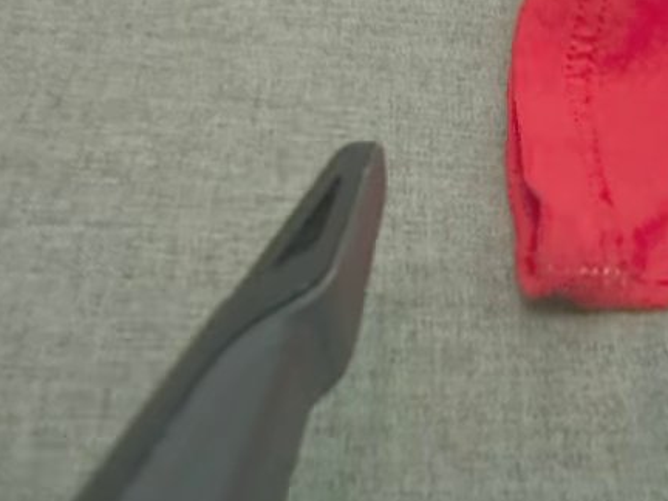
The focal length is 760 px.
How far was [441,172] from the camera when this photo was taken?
143 mm

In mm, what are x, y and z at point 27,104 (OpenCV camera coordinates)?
(-57, -28, 153)

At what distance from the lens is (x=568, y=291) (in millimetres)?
121

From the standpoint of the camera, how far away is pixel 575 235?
0.398 ft

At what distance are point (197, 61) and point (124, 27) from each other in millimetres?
18

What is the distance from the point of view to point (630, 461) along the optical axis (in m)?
0.117

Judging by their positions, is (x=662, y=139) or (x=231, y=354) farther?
(x=662, y=139)

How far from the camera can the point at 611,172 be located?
0.447 ft

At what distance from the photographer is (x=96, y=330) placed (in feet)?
0.431

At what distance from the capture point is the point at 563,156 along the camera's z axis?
0.439 ft

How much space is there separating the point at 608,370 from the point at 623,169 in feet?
0.128

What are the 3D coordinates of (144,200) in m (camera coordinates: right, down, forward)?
(-0.032, -0.009, 0.142)

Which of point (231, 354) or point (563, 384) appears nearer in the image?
point (231, 354)

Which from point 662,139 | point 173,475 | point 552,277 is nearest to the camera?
point 173,475

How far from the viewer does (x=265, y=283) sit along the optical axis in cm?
8.3

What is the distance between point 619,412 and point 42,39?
0.433 feet

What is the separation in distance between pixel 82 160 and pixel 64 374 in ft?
0.131

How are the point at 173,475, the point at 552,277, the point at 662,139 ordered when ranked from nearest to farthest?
1. the point at 173,475
2. the point at 552,277
3. the point at 662,139

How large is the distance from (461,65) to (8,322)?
0.094 metres

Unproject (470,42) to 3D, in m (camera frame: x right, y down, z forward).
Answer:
(0.029, -0.046, 0.160)

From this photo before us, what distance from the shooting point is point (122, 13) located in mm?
165

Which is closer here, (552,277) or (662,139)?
(552,277)

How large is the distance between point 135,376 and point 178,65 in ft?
0.209
